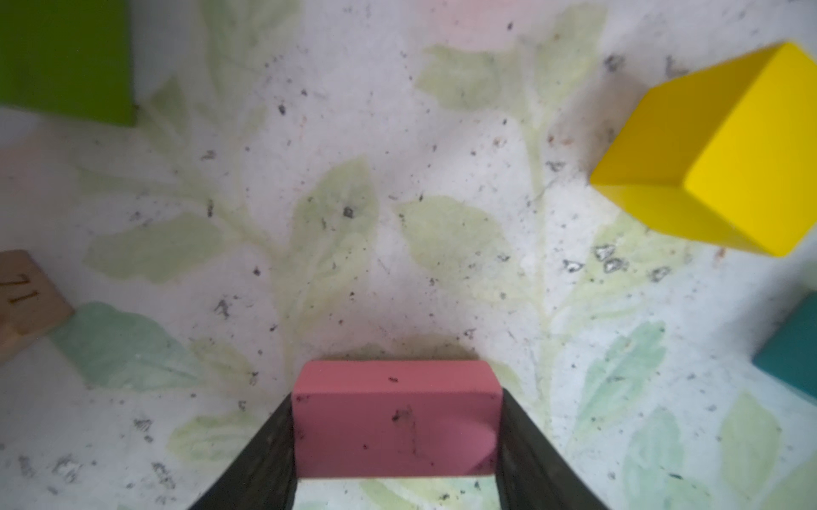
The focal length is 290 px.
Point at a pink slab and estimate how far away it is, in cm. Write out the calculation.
Pixel: (387, 418)
Edge pixels: (294, 419), (499, 419)
Span in pixels = 499 - 294 = 205 px
True span ~ 5.9 cm
Depth = focal length * true span / span in pixels = 290 * 5.9 / 205 = 8.3 cm
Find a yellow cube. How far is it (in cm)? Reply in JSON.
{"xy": [707, 165], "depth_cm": 5.8}
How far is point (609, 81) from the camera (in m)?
0.082
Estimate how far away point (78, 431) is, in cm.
10.6
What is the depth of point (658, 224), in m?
0.082
